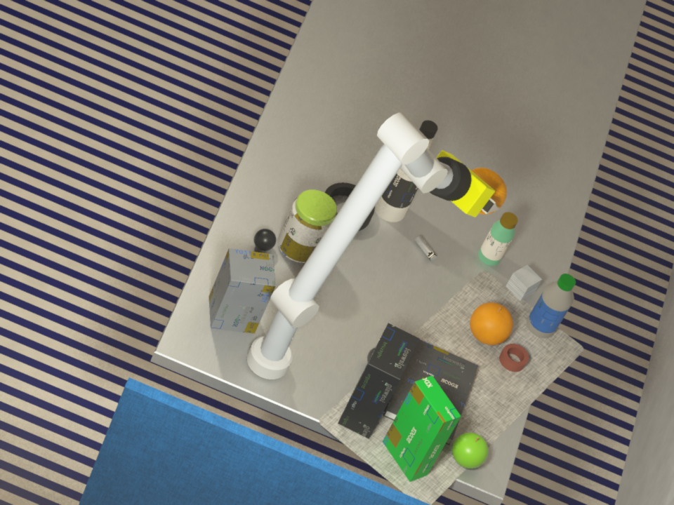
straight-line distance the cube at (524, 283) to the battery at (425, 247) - 0.19 m
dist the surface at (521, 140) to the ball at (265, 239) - 0.67 m
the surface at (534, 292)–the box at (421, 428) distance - 0.53 m
